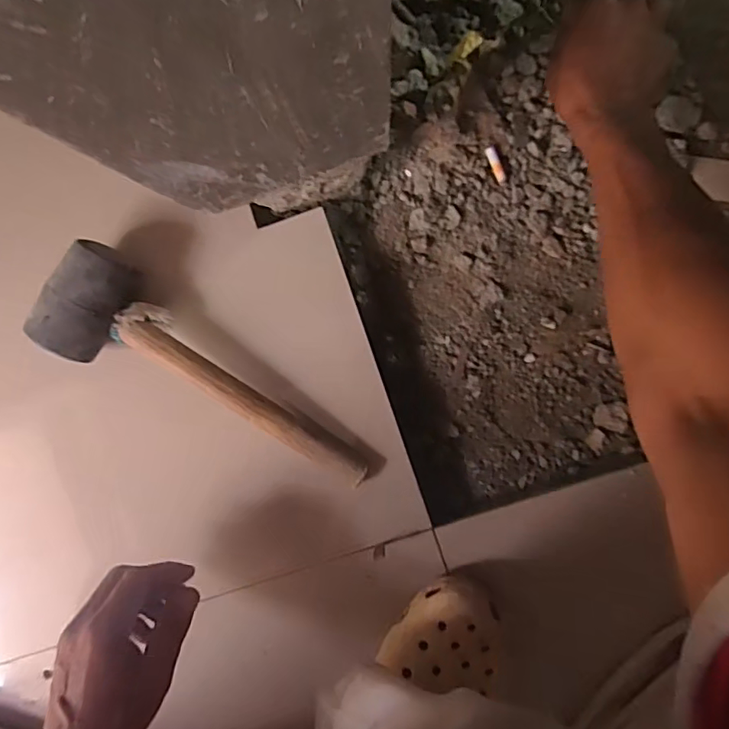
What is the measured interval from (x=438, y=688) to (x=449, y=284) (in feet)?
1.12

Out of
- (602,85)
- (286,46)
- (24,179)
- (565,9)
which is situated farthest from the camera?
(24,179)

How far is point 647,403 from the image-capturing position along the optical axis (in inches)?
10.85

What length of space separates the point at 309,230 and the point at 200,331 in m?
0.13

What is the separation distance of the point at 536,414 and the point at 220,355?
0.30 m

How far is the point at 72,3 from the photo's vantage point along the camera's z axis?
0.444ft

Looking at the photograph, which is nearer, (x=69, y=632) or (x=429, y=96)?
(x=69, y=632)

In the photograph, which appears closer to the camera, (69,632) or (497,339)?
(69,632)

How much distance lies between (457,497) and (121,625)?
29.7 cm

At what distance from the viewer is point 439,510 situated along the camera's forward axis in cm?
50.7

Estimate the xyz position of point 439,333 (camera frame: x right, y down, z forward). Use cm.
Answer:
(7.0, -2.9, 50.2)

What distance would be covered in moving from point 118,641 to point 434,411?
0.31m

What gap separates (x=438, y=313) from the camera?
0.50 m

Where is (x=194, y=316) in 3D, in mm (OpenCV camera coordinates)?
(-150, -43, 471)

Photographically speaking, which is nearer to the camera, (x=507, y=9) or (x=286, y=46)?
(x=286, y=46)

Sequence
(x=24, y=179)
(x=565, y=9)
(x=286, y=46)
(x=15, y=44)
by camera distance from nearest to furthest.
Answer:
(x=15, y=44)
(x=286, y=46)
(x=565, y=9)
(x=24, y=179)

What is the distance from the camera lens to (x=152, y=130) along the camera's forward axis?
0.21 metres

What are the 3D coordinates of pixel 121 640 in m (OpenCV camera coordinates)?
(-0.174, 0.198, 0.387)

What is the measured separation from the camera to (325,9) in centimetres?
17.3

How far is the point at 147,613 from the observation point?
1.325 feet

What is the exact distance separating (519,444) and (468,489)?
0.06 meters

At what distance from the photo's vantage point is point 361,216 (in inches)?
19.03

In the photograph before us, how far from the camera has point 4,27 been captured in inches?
5.19
